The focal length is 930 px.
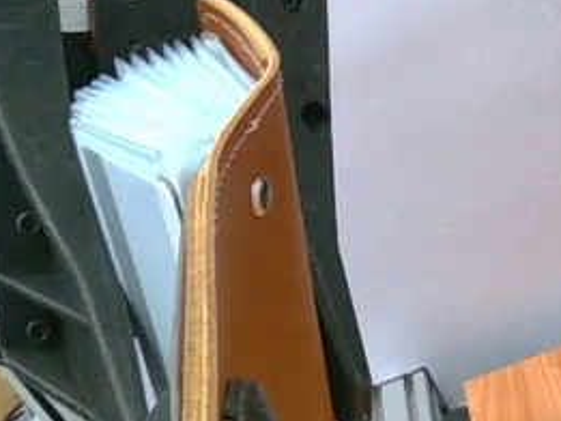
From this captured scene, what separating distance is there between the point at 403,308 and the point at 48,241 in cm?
55.7

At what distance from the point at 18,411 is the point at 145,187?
77.4 cm

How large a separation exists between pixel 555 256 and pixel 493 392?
0.383 ft

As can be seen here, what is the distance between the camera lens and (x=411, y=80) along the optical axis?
670 mm

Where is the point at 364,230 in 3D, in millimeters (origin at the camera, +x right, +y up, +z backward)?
(65, -17, -726)

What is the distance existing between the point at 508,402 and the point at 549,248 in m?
0.12

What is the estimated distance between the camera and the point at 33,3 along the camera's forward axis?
0.719 feet

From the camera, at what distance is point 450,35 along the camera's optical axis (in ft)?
2.14

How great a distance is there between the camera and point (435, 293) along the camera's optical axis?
75.0 centimetres

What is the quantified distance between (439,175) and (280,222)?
552mm

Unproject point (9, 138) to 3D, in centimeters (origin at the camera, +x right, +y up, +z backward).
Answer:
(-6.1, 1.6, -21.0)

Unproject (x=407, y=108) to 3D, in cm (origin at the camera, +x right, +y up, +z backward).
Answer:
(9.2, 7.2, -67.9)

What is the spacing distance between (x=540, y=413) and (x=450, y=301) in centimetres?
12.0

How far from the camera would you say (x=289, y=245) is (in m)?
0.17

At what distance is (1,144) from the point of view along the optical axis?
219 mm

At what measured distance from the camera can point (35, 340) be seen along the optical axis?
0.765 feet

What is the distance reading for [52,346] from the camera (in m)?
0.23

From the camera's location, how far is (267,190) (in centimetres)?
15.8
